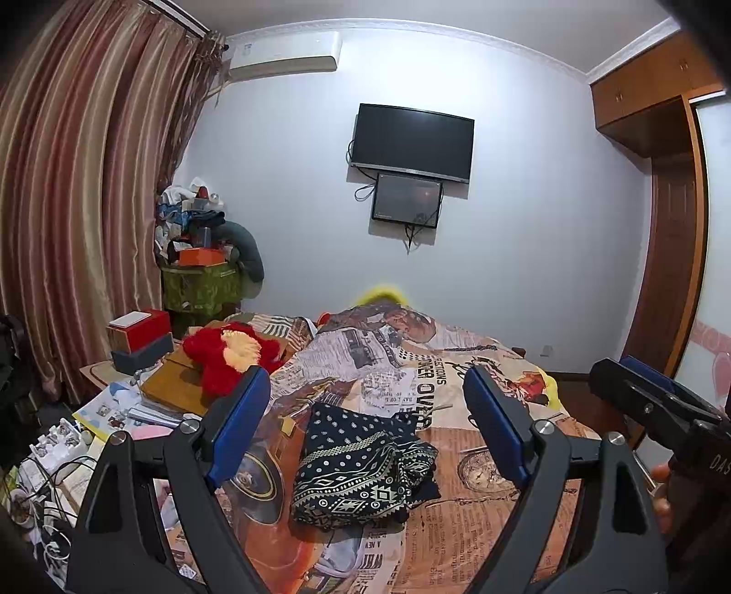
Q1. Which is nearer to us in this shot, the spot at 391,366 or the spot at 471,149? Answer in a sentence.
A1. Weighing the spot at 391,366 against the spot at 471,149 for camera distance, the nearer is the spot at 391,366.

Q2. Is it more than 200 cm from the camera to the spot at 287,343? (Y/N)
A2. N.

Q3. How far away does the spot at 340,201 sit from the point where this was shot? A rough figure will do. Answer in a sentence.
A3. From the viewpoint of this photo, the spot at 340,201 is 171 cm away.

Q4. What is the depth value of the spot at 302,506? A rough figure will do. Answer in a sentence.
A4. The range from the camera to the spot at 302,506 is 29 cm.

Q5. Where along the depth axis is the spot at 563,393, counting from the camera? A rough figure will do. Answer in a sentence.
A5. In camera coordinates, the spot at 563,393 has a depth of 166 cm.

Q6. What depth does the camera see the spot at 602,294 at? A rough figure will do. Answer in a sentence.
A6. The estimated depth of the spot at 602,294 from the camera is 164 cm.

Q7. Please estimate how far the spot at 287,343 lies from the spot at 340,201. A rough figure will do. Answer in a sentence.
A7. Measured in 3D, the distance from the spot at 287,343 to the spot at 340,201 is 102 cm.

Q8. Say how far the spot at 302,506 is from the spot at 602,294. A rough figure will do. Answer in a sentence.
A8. The actual distance between the spot at 302,506 and the spot at 602,294 is close to 238 cm.

